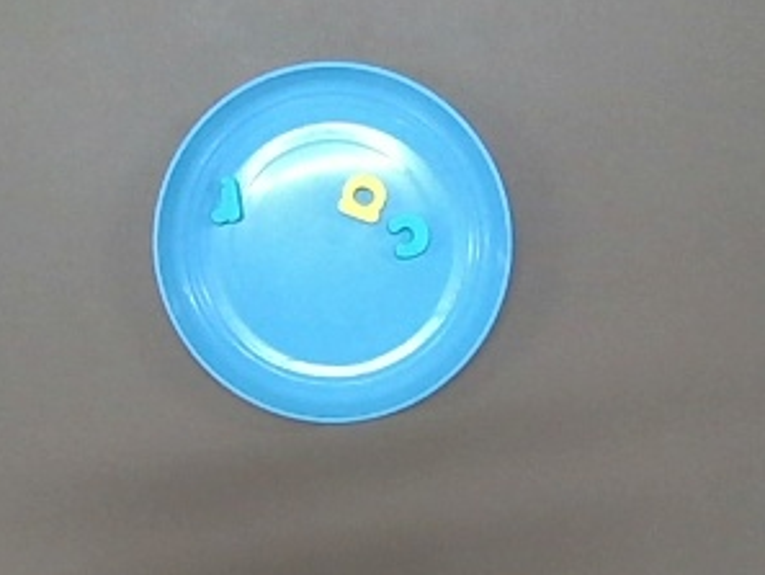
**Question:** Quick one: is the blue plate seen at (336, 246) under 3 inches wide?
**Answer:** nope

